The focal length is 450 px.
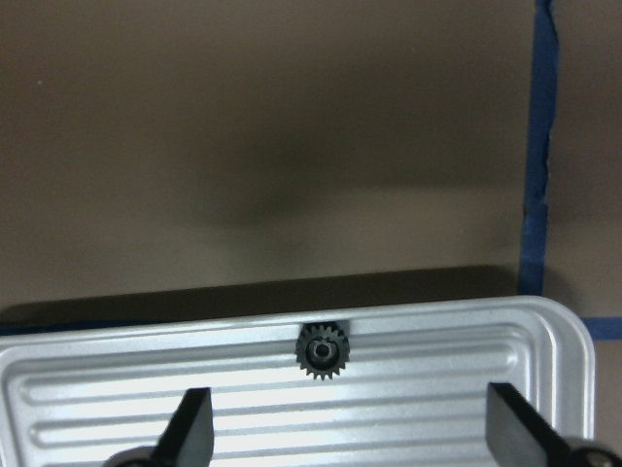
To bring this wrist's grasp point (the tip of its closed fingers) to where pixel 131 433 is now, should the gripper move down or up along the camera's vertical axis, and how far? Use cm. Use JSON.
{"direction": "down", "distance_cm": 2.9}

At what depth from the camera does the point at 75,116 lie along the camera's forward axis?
0.179m

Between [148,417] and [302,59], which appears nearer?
[302,59]

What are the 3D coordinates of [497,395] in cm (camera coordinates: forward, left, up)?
(13.7, -5.6, -4.9)

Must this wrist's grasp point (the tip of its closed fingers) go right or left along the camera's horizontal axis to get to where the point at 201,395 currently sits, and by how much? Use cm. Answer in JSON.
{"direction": "left", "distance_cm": 4.6}

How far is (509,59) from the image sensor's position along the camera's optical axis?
0.567 ft

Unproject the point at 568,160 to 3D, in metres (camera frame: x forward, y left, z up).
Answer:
(0.178, -0.101, 0.029)

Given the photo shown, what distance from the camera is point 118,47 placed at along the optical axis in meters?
0.174

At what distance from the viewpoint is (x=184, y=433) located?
117 millimetres

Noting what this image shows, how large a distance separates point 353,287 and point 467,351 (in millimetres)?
54

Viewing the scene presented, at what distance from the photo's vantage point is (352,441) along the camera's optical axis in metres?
0.194

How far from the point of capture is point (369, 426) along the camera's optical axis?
0.193 metres

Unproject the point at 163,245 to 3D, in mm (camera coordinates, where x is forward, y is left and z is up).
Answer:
(186, 61, -5)

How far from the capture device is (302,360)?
17.6 cm

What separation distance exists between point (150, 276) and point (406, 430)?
0.415 ft

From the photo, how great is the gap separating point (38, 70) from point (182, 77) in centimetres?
5.7

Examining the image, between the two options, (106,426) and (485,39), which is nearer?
(485,39)

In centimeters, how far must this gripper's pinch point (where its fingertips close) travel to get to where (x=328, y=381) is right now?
3.1

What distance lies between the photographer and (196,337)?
189 millimetres

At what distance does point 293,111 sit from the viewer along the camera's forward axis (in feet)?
0.584

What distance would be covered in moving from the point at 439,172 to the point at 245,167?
7.8 centimetres

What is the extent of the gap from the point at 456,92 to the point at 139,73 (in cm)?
12.3

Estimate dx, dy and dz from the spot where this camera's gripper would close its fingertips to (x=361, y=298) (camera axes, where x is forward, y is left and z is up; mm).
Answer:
(28, -8, 31)

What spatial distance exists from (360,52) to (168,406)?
166 mm
